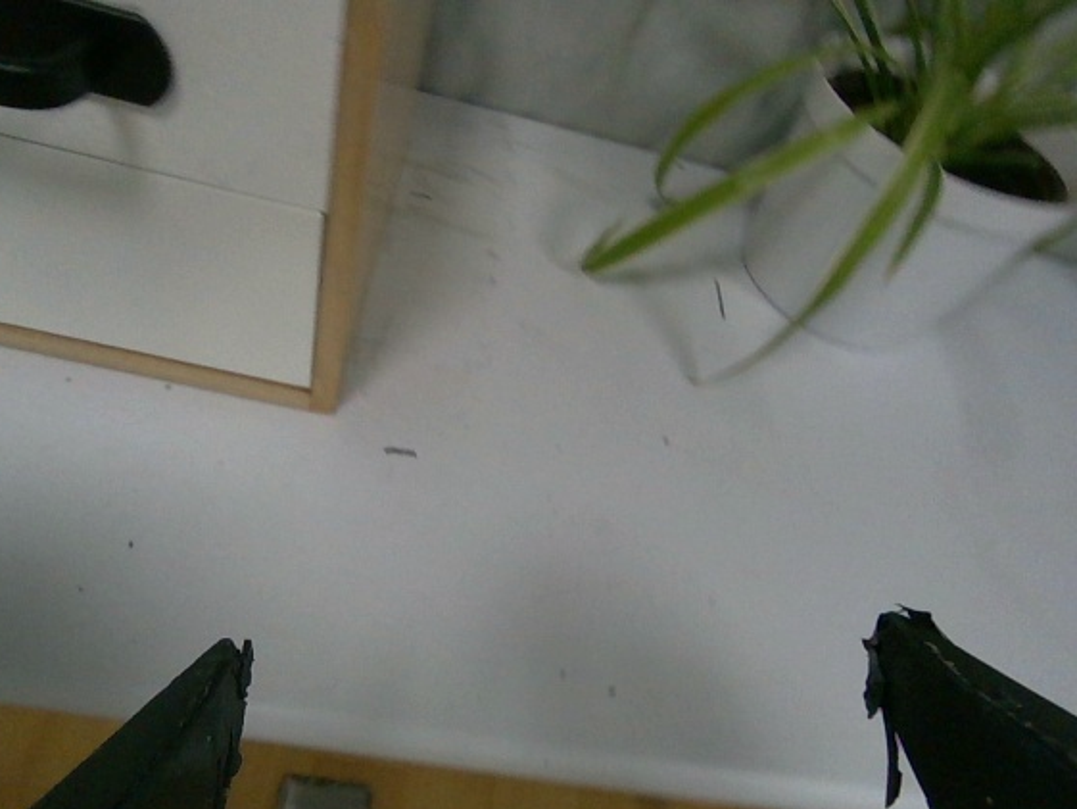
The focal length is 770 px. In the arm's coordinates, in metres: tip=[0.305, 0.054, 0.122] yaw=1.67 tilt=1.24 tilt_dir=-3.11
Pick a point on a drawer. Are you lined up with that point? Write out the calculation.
Drawer: pixel (252, 77)
Going straight down, the gripper lands: below the picture
Gap right in the picture ≈ -0.074 m
Gap up in the picture ≈ 0.204 m
Picture right, in the arm's axes = (cos(yaw), sin(yaw)) = (cos(1.67), sin(1.67)) = (-0.099, 0.995)
Picture up, in the arm's axes = (-sin(yaw), cos(yaw)) = (-0.995, -0.099)
Move = gap right × picture right + gap up × picture up = -0.074 × (-0.099, 0.995) + 0.204 × (-0.995, -0.099) = (-0.196, -0.094) m
Goal = tip + move = (0.305, 0.054) + (-0.196, -0.094) = (0.109, -0.040) m
Length of the move = √((-0.196)² + (-0.094)²) = 0.217 m
Lined up (within 0.02 m)? 0.217 ≥ 0.02, so no
